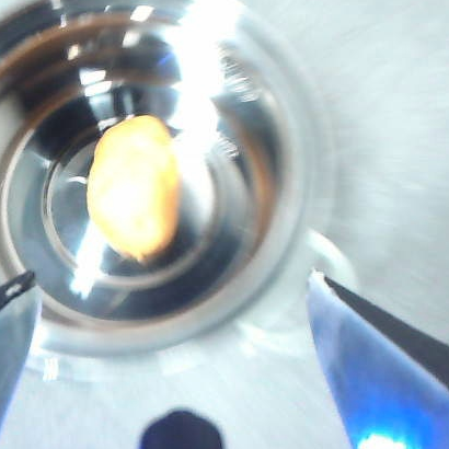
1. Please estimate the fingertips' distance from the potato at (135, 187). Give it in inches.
7.0 inches
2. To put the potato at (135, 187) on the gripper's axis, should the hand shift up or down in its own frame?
down
